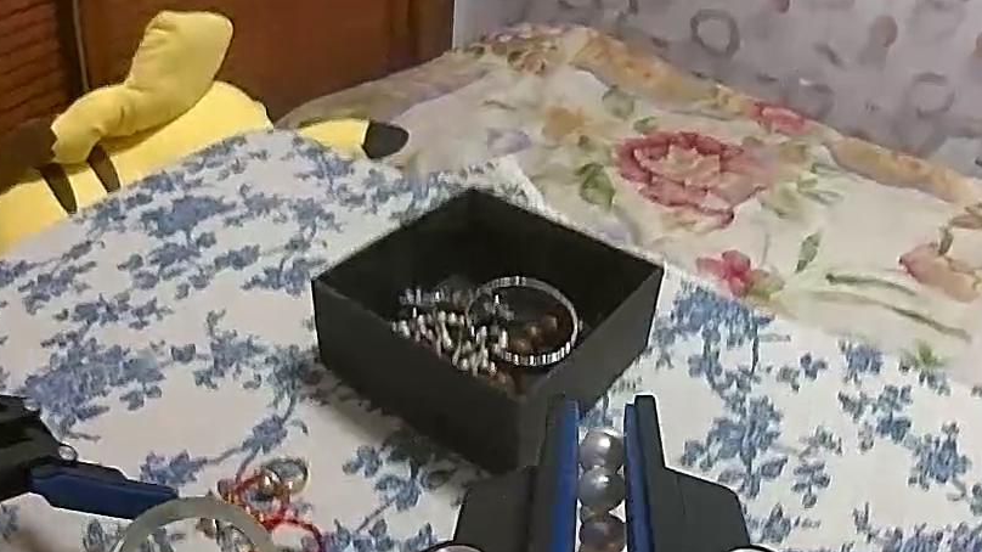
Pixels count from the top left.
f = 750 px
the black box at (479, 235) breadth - 14.3 cm
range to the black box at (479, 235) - 43.7 cm
